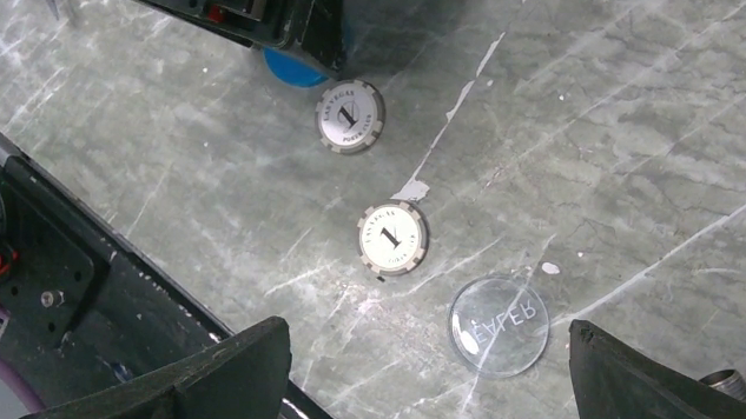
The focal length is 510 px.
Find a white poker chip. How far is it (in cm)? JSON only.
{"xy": [351, 105], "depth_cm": 27.3}
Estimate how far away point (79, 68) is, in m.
0.332
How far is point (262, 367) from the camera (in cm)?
12.6
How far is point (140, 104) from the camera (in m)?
0.318
